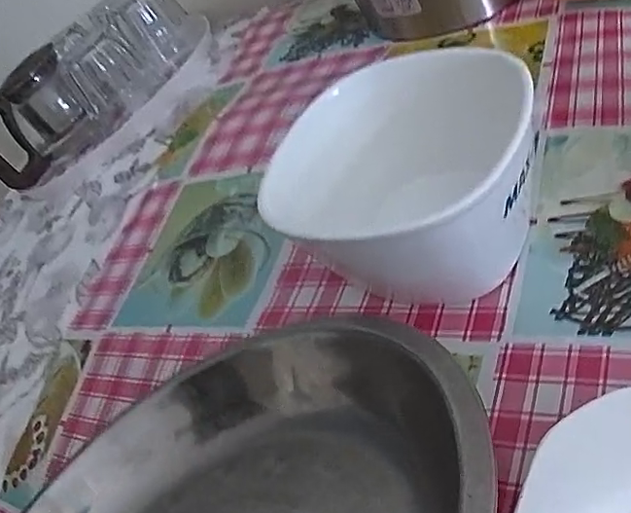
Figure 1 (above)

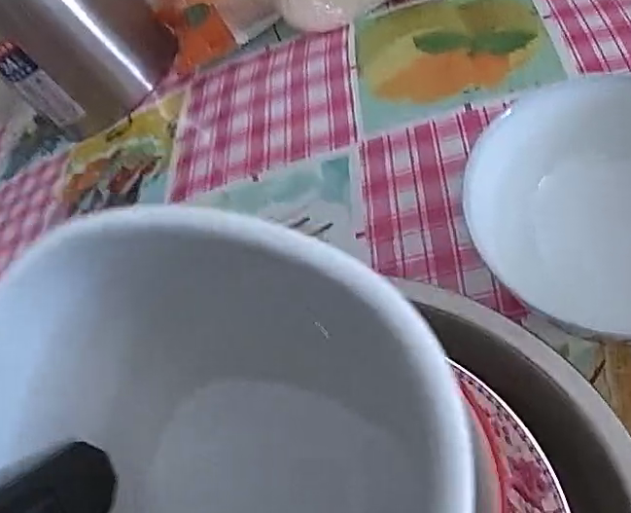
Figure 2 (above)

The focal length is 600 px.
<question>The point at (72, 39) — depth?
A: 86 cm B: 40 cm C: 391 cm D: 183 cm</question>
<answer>B</answer>
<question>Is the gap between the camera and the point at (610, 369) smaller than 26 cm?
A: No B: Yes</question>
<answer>B</answer>
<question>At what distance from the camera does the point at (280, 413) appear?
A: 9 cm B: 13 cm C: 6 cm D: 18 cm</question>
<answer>B</answer>
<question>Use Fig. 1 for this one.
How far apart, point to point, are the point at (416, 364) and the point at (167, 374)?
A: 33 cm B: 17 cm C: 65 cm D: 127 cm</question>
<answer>B</answer>
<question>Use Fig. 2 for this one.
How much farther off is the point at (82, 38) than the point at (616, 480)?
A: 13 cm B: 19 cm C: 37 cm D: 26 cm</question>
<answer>D</answer>
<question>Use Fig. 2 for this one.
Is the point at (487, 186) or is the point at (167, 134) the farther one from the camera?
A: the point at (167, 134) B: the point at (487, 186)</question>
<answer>A</answer>
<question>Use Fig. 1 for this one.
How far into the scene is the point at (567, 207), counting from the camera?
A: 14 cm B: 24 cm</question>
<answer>B</answer>
